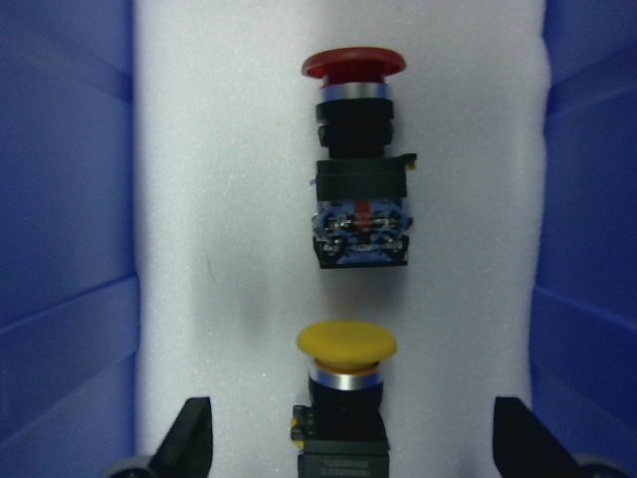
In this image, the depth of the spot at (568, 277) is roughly 17 centimeters.
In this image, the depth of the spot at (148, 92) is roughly 19 centimeters.
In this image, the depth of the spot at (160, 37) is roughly 19 centimeters.
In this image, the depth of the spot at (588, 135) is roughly 16 centimeters.
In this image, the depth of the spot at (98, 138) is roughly 17 centimeters.
